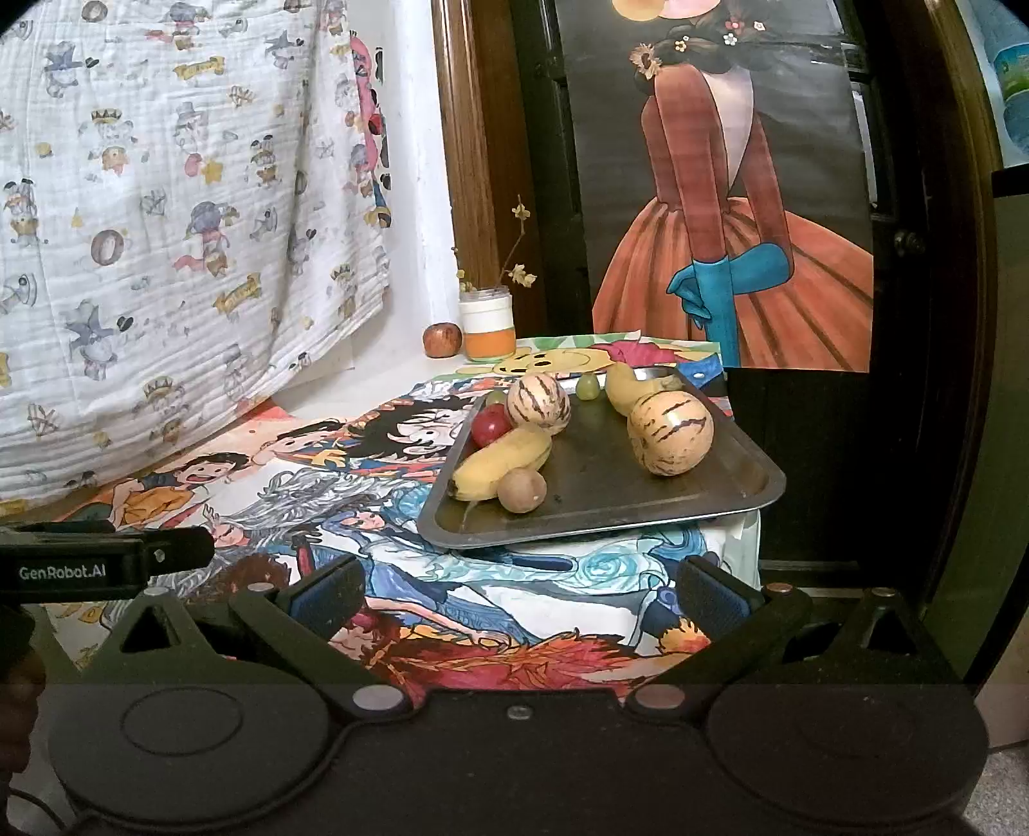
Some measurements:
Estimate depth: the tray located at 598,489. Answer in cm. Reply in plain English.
Looking through the camera, the tray located at 598,489 is about 29.1 cm away.
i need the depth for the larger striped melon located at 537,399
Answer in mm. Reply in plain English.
The larger striped melon located at 537,399 has a depth from the camera of 360 mm.
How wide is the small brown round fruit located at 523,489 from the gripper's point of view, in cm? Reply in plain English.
The small brown round fruit located at 523,489 is roughly 2.7 cm across.
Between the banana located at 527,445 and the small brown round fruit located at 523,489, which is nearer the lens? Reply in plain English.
Of the small brown round fruit located at 523,489 and the banana located at 527,445, the one in front from the camera's view is the small brown round fruit.
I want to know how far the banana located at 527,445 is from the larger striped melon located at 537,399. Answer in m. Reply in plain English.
The distance from the banana located at 527,445 to the larger striped melon located at 537,399 is 0.061 m.
